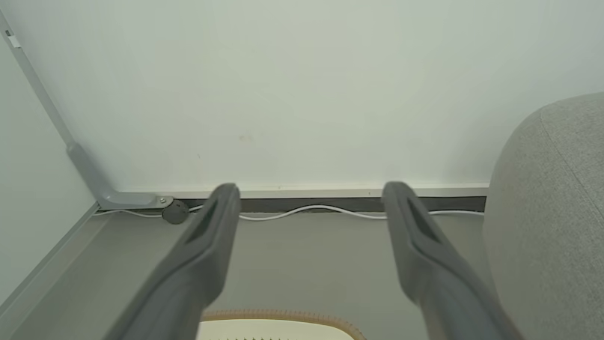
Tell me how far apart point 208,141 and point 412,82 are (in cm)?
39.9

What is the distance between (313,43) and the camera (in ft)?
1.928

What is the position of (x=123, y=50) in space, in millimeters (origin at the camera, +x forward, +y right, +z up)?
(654, -318, 213)

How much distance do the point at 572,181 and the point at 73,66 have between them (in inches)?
31.07

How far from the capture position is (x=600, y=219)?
0.933 feet

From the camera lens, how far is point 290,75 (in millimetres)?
626

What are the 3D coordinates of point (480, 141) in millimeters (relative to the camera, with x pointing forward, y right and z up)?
(632, 305, 49)

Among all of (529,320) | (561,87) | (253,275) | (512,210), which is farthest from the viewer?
(253,275)

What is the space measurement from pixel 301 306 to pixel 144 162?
45.8 centimetres

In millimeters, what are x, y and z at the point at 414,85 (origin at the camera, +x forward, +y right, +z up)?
(598, 182, 136)

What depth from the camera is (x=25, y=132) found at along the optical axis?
681 millimetres

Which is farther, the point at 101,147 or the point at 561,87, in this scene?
the point at 101,147

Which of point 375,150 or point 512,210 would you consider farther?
point 375,150

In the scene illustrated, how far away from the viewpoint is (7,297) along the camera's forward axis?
0.632m

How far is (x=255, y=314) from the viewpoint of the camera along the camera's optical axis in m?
0.455

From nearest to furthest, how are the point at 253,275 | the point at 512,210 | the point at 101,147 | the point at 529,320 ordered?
the point at 529,320, the point at 512,210, the point at 253,275, the point at 101,147

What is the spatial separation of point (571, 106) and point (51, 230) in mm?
871

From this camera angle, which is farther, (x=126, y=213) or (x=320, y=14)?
(x=126, y=213)

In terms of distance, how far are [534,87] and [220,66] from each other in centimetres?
50.2

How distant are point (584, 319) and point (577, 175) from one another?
12.7 cm

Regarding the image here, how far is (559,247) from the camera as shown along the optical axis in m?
0.310

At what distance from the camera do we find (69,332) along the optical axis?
0.640 metres

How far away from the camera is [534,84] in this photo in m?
0.559
